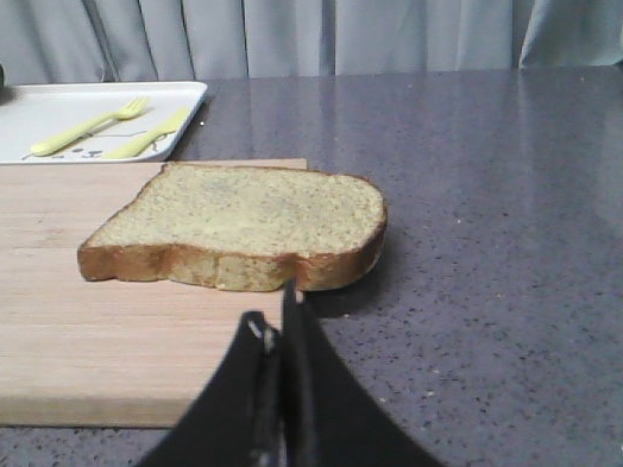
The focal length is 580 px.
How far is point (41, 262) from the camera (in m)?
0.307
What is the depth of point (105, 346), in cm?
24.0
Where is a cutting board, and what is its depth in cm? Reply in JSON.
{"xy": [5, 340], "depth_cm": 24.7}
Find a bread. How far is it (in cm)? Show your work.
Pixel: (251, 229)
Edge pixels: (106, 222), (383, 234)
Size in the image = √((383 - 106)² + (234 - 222)²) = 277 px
Physical size ≈ 14.2 cm
Distance = focal length × physical size / size in the image = 580 × 14.2 / 277 = 29.7 cm
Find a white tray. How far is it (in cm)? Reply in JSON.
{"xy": [0, 132], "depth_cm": 57.3}
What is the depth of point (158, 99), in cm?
66.3
